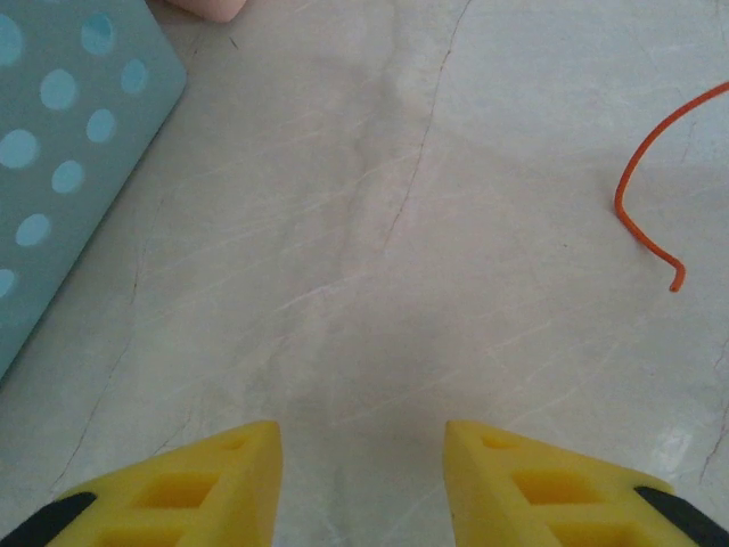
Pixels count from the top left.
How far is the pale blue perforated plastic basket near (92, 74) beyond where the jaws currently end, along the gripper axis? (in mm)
around 38mm
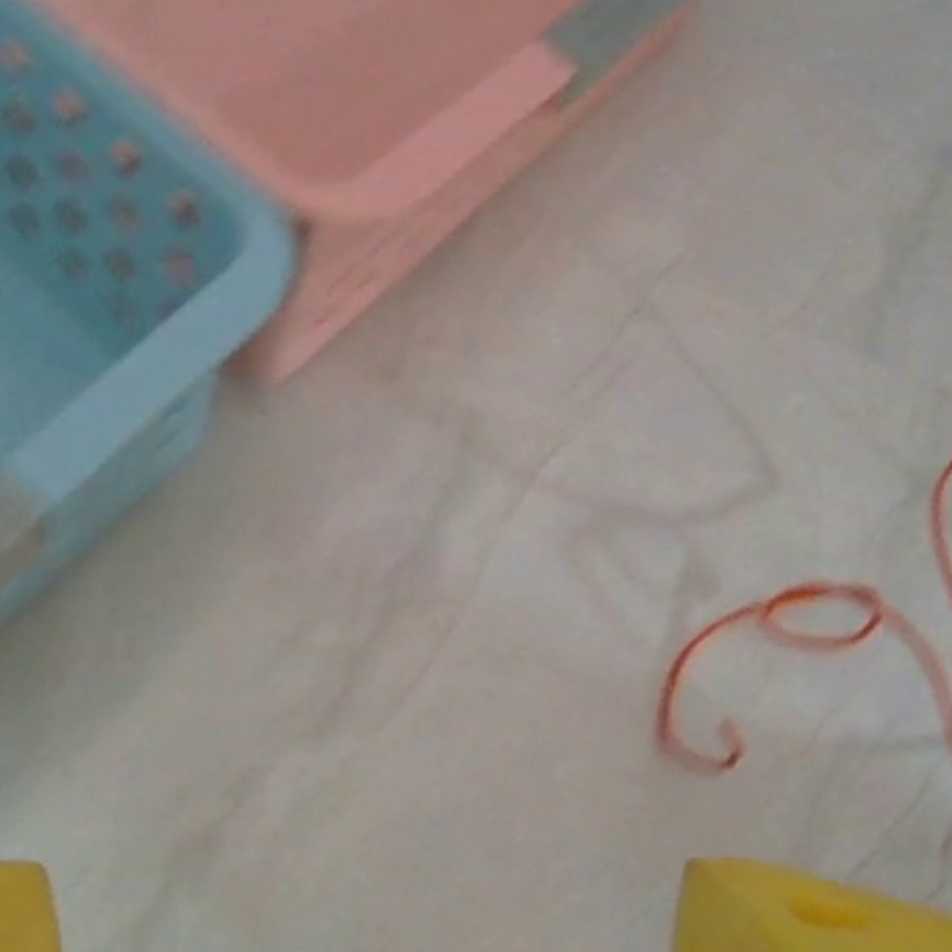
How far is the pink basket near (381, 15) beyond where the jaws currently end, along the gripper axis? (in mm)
around 267mm
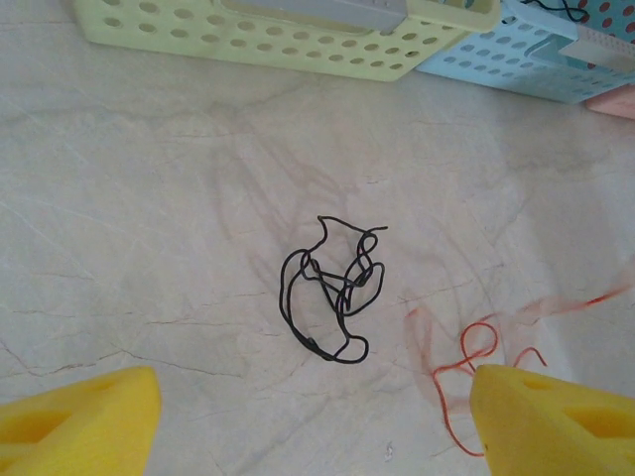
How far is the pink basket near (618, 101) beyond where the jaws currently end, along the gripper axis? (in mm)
around 299mm
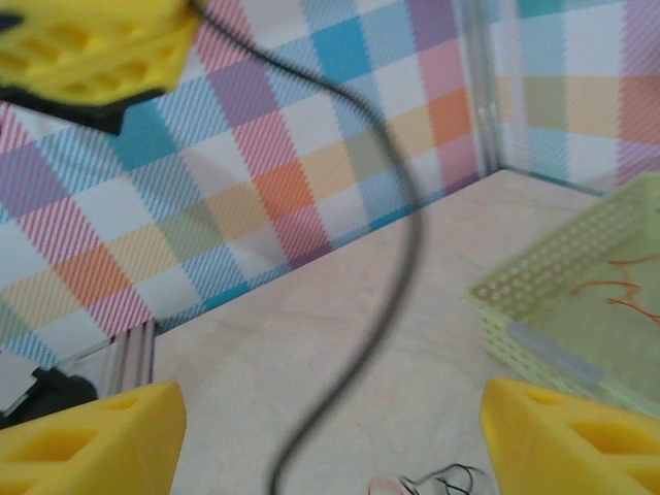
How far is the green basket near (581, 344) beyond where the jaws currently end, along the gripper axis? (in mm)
around 247mm
